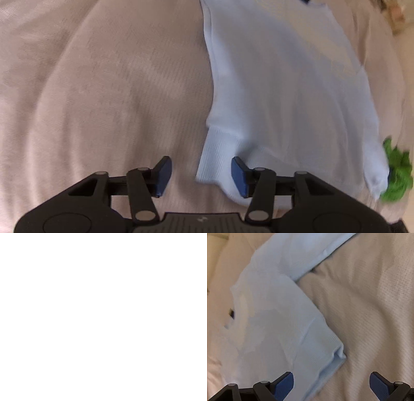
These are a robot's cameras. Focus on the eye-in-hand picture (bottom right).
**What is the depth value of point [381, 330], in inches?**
6.4

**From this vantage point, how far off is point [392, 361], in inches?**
5.8

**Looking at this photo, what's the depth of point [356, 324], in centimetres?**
19.0

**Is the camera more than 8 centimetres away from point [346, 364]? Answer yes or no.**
Yes.

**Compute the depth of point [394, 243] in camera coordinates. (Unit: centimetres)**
15.9

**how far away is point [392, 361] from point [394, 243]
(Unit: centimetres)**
15.2

